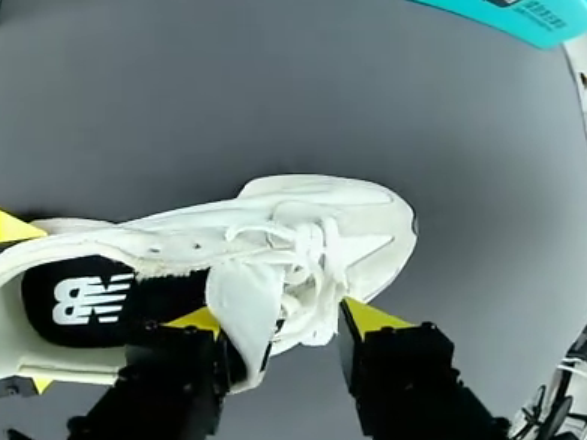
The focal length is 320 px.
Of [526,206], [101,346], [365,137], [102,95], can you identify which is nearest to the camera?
[101,346]

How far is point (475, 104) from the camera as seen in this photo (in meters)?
0.307

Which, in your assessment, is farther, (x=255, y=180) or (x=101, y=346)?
(x=255, y=180)

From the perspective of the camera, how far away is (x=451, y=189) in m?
0.293

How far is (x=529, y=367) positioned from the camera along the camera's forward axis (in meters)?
0.403

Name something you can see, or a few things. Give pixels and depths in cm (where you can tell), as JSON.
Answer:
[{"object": "dark insole", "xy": [90, 298], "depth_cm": 15.5}, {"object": "tongue", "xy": [246, 301]}]

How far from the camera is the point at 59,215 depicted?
0.176m

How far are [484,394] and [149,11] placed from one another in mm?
599

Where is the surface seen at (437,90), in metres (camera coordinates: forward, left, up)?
(0.284, -0.151, 0.131)

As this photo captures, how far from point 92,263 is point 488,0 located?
0.465 meters

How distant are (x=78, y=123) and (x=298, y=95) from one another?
16.7 cm

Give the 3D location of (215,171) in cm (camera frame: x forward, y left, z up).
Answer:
(21.3, 5.4, 3.3)

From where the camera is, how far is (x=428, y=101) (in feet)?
0.917

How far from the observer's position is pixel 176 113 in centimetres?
20.1

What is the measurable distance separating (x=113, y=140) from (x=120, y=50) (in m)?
0.069

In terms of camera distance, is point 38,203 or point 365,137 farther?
point 365,137

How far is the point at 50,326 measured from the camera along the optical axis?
0.143 metres

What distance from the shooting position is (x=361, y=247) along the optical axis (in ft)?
0.579
